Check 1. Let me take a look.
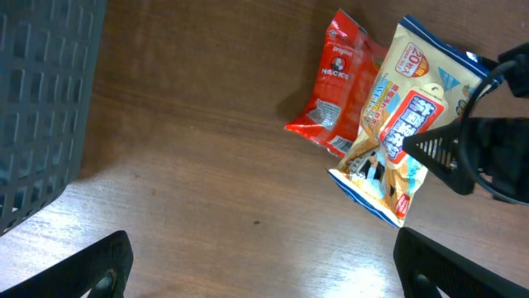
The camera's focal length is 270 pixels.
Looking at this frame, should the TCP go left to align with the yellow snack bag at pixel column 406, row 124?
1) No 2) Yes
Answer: 1) No
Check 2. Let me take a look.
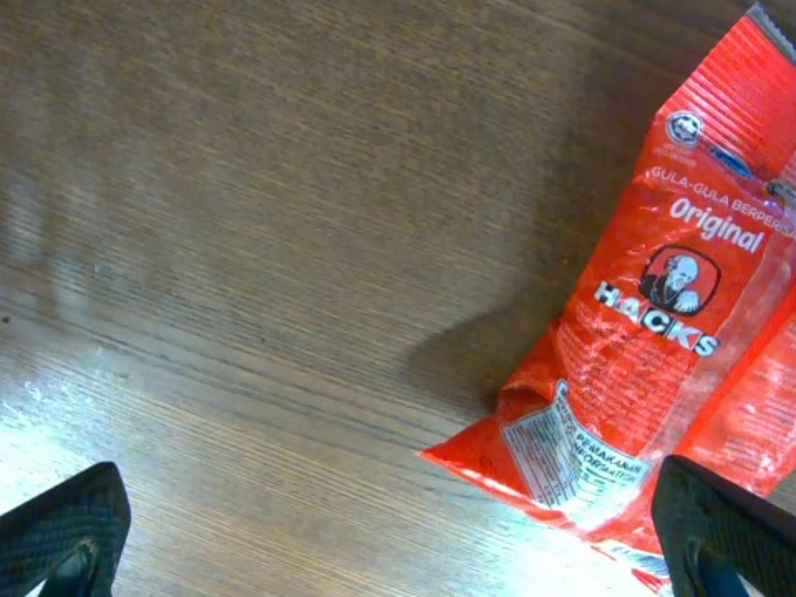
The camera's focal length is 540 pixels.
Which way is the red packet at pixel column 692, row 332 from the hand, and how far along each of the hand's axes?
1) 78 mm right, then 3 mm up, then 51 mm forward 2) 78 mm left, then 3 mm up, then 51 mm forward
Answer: 1) 78 mm right, then 3 mm up, then 51 mm forward
